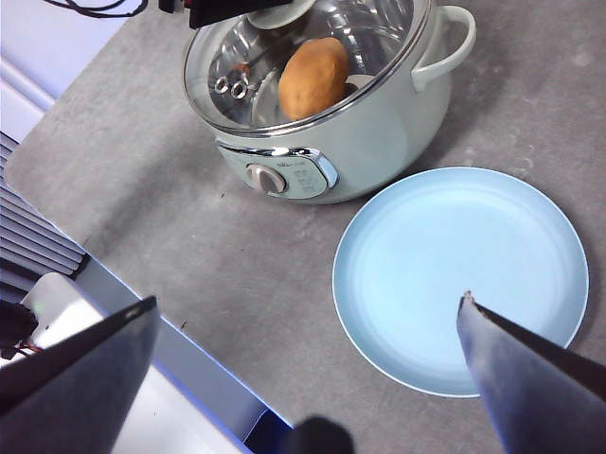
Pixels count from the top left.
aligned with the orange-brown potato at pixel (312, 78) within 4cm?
no
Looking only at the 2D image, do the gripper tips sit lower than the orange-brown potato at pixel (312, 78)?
Yes.
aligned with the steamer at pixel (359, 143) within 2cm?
no
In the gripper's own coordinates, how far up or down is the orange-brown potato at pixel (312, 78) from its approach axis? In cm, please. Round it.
You'd move 6cm up.
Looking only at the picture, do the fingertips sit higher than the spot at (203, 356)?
Yes.
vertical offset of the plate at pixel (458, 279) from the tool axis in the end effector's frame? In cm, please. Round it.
Move 10cm down.
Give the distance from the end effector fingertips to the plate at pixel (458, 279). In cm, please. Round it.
I estimate 27cm.
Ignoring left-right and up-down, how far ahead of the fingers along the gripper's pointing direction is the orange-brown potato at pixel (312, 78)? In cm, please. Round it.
31cm in the pointing direction.
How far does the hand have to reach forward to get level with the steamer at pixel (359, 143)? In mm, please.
244mm.
